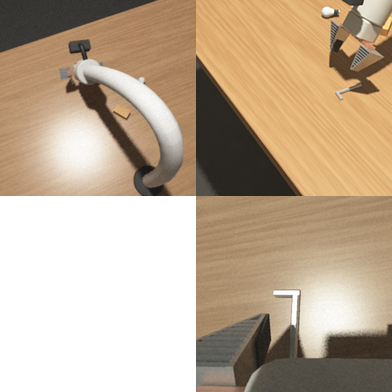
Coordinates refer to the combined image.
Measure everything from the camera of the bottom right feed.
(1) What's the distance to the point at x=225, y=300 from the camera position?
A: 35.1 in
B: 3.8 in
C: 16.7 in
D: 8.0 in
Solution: D
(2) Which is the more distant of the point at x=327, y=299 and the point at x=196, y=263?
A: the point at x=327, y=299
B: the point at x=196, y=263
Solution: B
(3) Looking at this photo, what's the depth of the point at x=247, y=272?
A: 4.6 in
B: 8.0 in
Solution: B
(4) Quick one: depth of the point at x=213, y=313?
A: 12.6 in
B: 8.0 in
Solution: B
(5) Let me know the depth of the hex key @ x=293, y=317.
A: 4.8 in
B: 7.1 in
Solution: B
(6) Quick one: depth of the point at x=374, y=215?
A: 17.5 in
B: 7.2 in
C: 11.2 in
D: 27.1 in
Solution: B
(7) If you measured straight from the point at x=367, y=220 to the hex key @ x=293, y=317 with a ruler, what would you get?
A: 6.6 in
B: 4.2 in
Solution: B
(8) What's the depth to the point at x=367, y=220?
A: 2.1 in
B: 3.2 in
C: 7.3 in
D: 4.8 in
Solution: C
